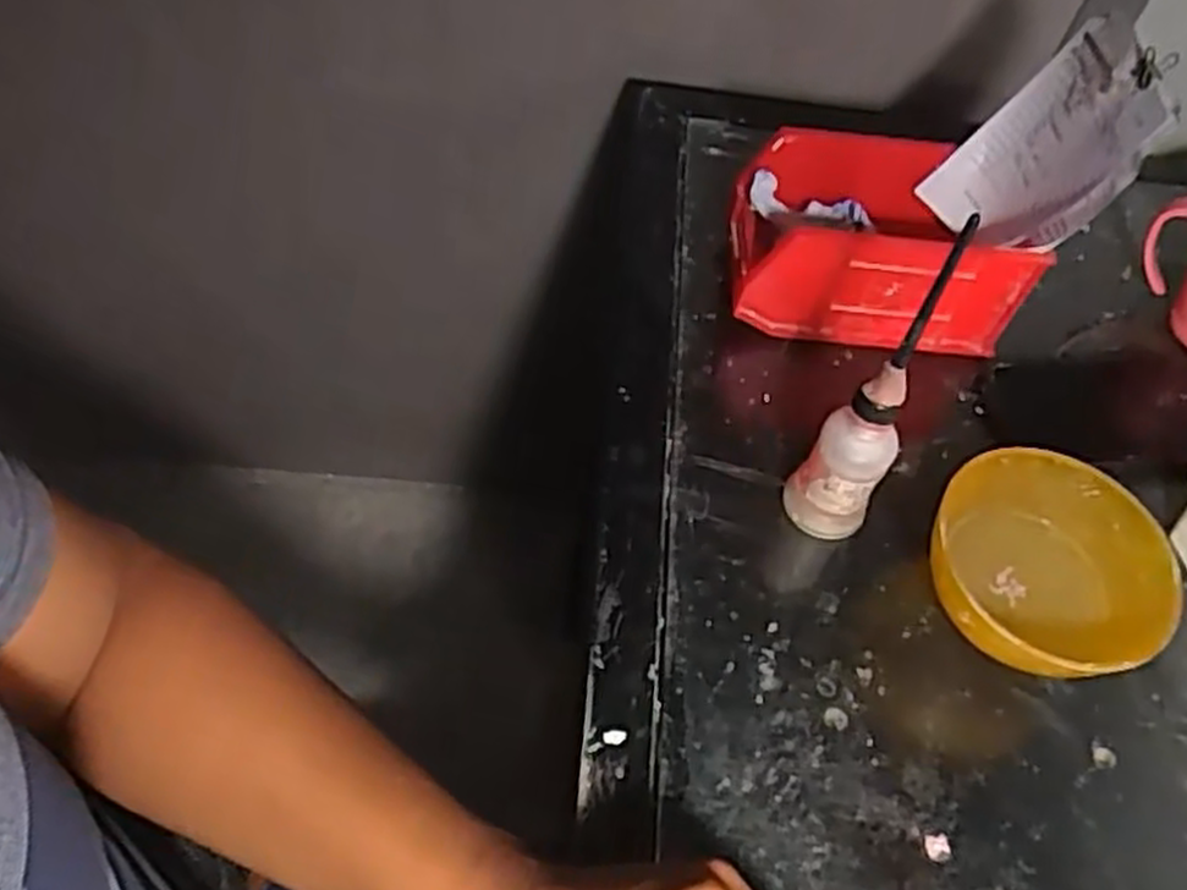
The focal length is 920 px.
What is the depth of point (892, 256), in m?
0.532
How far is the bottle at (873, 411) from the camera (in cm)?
44.2
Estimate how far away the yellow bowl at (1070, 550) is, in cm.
45.4
